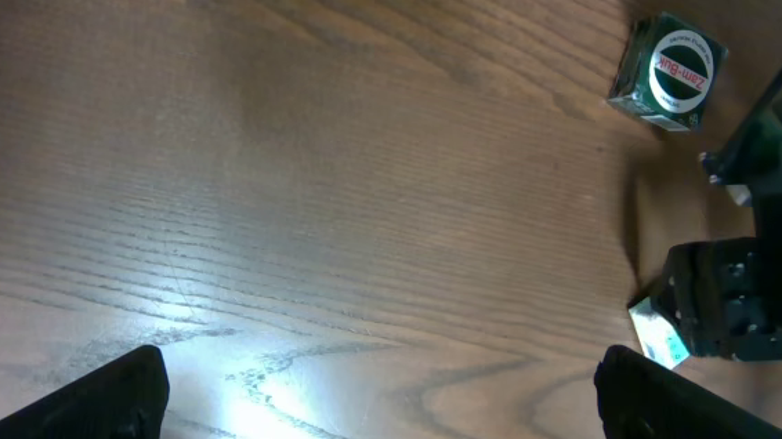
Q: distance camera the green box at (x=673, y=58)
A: 12.1 inches or so.
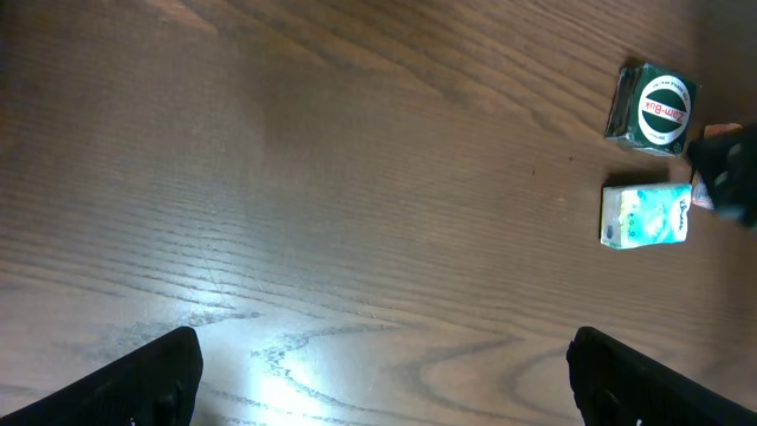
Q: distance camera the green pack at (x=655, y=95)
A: 12.4 inches or so.
